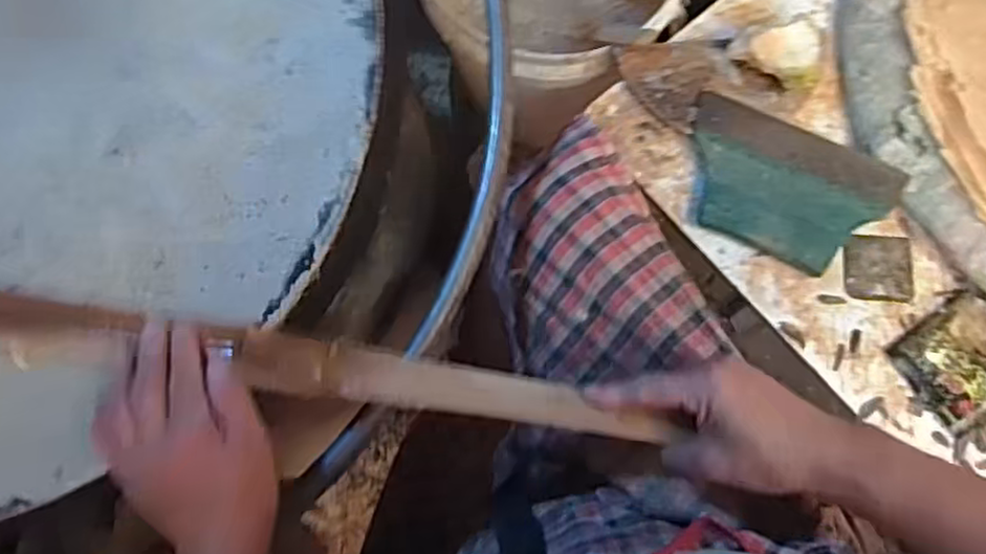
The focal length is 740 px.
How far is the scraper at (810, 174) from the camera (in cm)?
68.4
